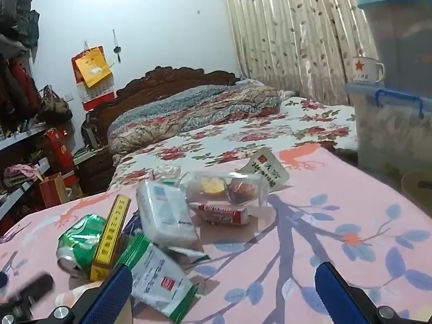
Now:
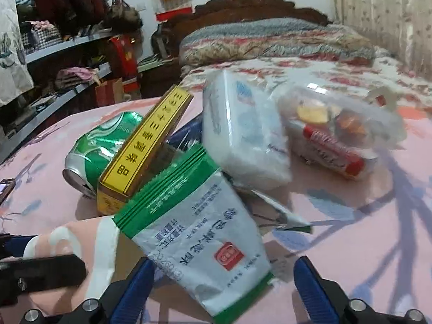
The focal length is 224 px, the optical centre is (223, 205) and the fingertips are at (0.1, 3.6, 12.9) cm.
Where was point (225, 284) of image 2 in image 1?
[170, 298]
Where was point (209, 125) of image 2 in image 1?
[144, 218]
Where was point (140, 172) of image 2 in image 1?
[113, 252]
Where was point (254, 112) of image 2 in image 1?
[167, 205]
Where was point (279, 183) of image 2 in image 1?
[191, 242]
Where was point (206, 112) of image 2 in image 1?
[140, 210]
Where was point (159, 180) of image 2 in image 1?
[124, 255]
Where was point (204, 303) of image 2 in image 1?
[162, 311]
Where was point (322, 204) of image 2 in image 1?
[223, 246]
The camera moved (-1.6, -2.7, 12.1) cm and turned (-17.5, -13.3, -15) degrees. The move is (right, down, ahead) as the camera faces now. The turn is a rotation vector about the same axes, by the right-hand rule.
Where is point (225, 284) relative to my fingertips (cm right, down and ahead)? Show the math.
Match in image 1: (170, 298)
Lens distortion: too large to triangulate
Depth by eye ≈ 11.6 cm
Right of the camera ≈ 0.1 cm
Down from the camera ≈ 4.3 cm
From the fingertips = (right, down, depth) - fingertips = (0.1, 4.3, 11.6) - (0.1, 3.6, 12.9) = (0.0, 0.7, -1.3) cm
Between the fingers? yes
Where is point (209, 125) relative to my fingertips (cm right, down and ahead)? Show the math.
Match in image 1: (144, 218)
Lens distortion: too large to triangulate
Depth by eye ≈ 15.1 cm
Right of the camera ≈ -1.0 cm
Down from the camera ≈ -5.7 cm
From the fingertips = (right, down, depth) - fingertips = (-1.0, -5.7, 15.1) - (0.1, 3.6, 12.9) = (-1.1, -9.3, 2.2) cm
Between the fingers? no
